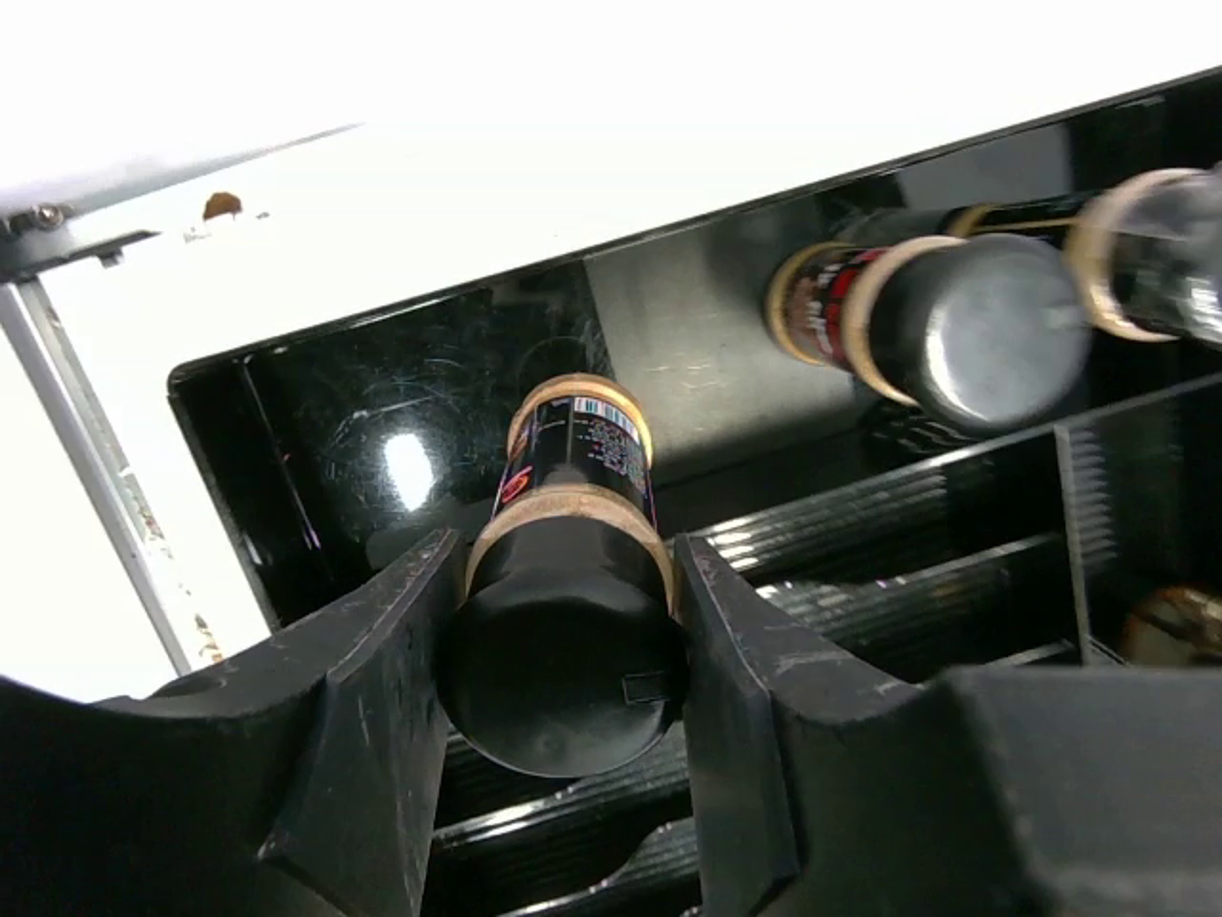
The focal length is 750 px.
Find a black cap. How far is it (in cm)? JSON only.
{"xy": [978, 325], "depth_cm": 15.4}
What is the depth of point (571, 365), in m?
0.25
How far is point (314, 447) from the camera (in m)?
0.25
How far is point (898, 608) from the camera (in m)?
0.27
